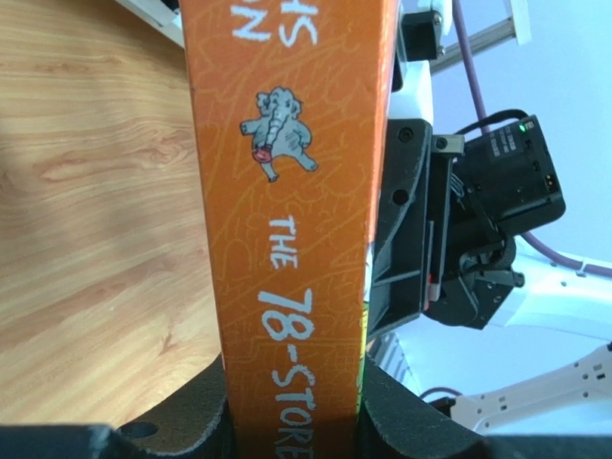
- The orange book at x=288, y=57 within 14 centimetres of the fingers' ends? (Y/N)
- Y
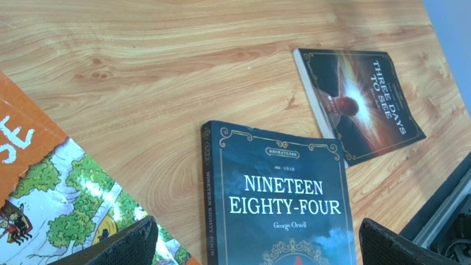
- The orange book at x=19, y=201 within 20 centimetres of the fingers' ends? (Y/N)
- Y
